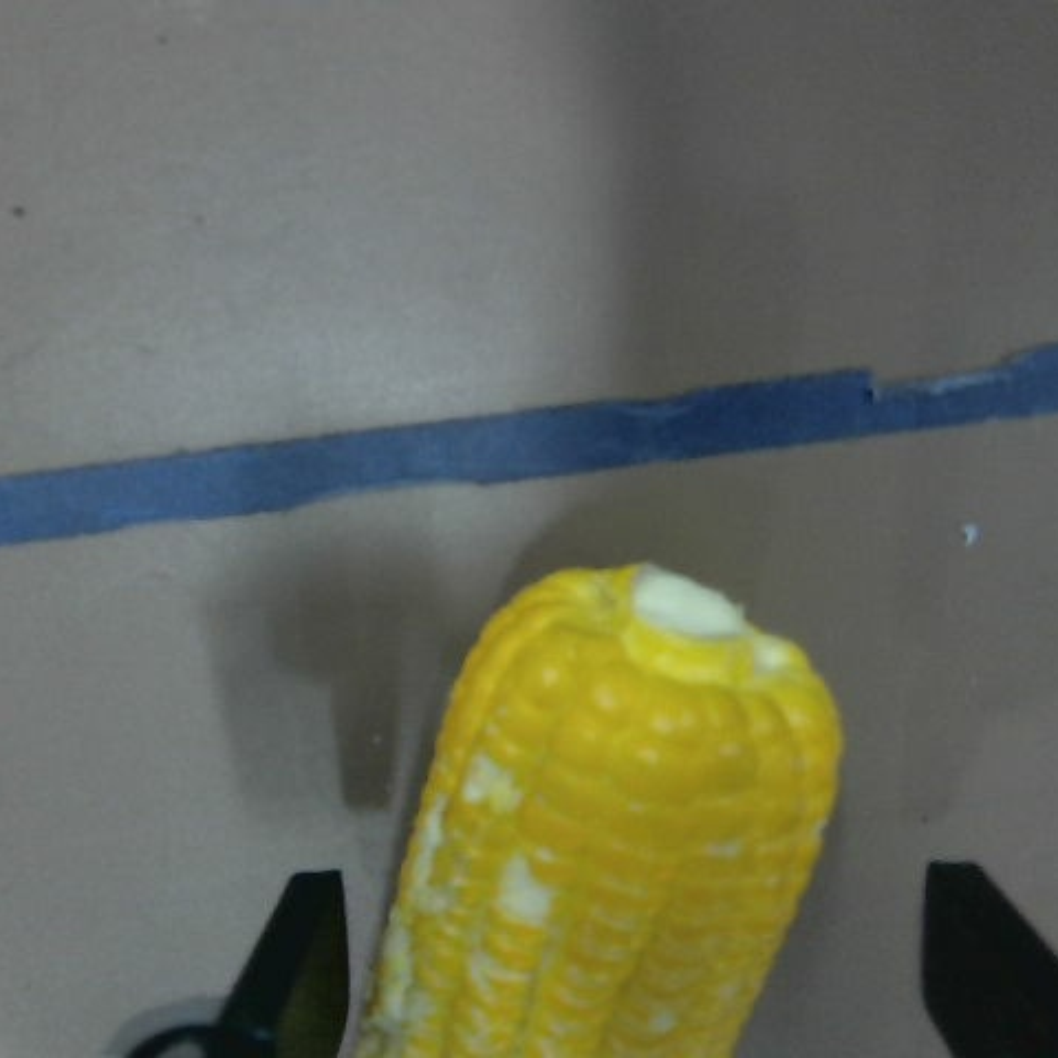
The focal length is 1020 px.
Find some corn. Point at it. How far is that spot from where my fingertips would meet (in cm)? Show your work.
Where the fingertips would meet: at (627, 898), depth ≈ 16.0 cm
Corn: at (627, 799), depth ≈ 12.4 cm
Ahead = object depth - fingertip depth = 12.4 - 16.0 = -3.6 cm
Right of the fingertips ≈ -0.3 cm
Down from the fingertips ≈ -2.5 cm
Straight-line distance = √(ahead² + right² + down²) = √((-3.6)² + (-0.3)² + (-2.5)²) = 4.4 cm
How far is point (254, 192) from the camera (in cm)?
13.9
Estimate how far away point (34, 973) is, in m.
0.180
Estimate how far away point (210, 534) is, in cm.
15.4
